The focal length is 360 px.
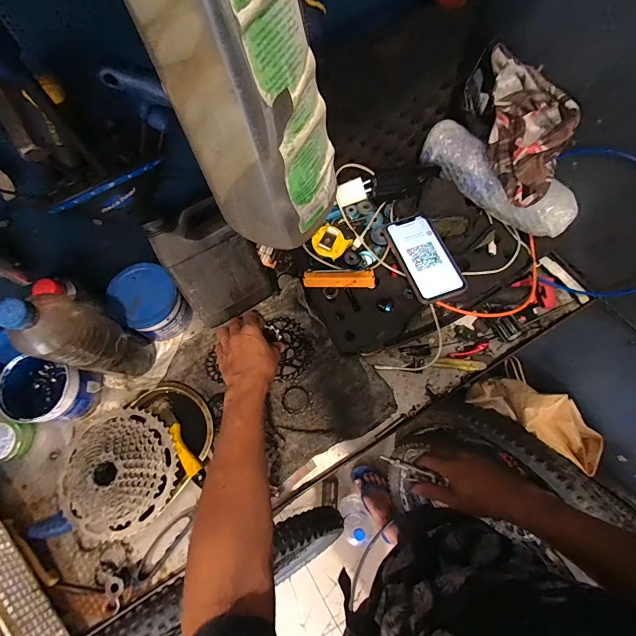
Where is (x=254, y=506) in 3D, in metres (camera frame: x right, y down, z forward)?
(-0.063, 0.185, 0.355)

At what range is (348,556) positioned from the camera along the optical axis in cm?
125.9

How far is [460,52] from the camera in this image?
50.7 centimetres

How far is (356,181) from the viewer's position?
60.1cm

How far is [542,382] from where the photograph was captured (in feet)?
2.798

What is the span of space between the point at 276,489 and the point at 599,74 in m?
0.698

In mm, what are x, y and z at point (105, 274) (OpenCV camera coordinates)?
(-319, -65, 543)

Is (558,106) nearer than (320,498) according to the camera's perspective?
Yes

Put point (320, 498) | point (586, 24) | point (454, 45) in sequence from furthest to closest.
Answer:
point (320, 498), point (454, 45), point (586, 24)

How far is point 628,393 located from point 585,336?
12.2 centimetres

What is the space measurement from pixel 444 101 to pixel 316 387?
49.6cm

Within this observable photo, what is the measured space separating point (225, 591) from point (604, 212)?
64.8cm

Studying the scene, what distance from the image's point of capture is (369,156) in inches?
23.96

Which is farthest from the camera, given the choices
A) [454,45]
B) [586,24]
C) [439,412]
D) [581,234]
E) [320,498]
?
[320,498]

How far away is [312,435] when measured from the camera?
55.2 cm

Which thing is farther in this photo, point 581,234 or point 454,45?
point 581,234

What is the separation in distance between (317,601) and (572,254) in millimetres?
1279

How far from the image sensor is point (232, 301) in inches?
22.89

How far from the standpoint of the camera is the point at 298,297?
624 millimetres

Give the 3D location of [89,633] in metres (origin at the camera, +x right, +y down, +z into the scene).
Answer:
(-0.312, 0.431, 0.496)

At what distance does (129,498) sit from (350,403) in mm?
344

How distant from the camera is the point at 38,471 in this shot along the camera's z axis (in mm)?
579

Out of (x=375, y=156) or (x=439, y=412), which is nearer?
(x=375, y=156)
